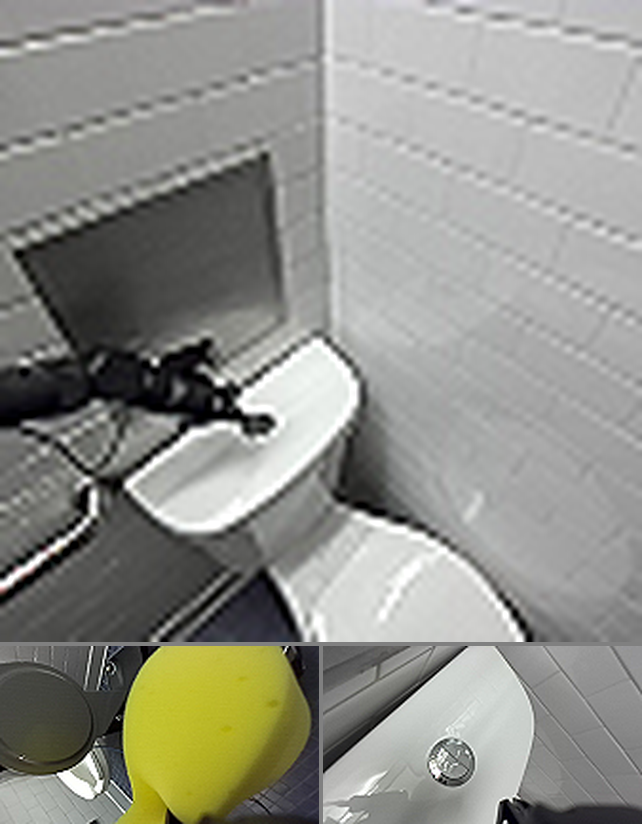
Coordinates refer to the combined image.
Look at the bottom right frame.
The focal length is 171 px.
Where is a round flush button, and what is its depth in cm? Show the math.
Pixel: (451, 760)
Edges: (435, 746), (468, 779)
Apparent span = √((468 − 435)² + (779 − 746)²) = 47 px
Actual span ≈ 5.9 cm
Depth = focal length × actual span ÷ apparent span = 171 × 5.9 ÷ 47 = 21.5 cm
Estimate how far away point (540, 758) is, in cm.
51.8
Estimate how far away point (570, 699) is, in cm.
35.6
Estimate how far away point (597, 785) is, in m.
0.473
